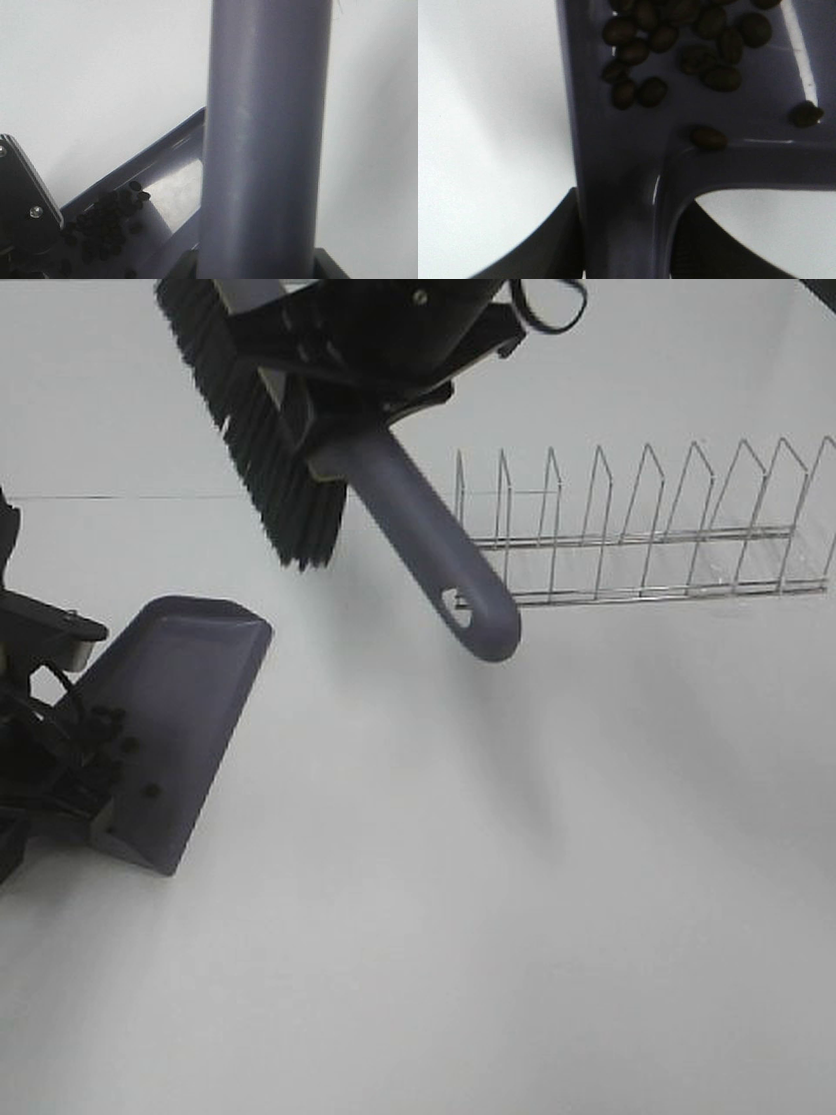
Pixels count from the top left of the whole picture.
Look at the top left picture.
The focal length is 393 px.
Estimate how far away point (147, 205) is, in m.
0.363
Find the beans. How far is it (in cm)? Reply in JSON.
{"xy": [105, 229], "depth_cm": 36.4}
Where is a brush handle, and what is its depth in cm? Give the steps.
Location: (263, 158)
Opposite edges: (203, 184), (317, 192)
Size in pixels = √((317 - 203)² + (192 - 184)²) = 114 px
Actual size ≈ 2.9 cm
Depth = focal length · actual size / size in pixels = 393 · 2.9 / 114 = 10.0 cm
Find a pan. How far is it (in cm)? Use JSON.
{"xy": [164, 158], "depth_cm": 37.1}
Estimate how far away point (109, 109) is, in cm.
39.6
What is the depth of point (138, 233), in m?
0.358
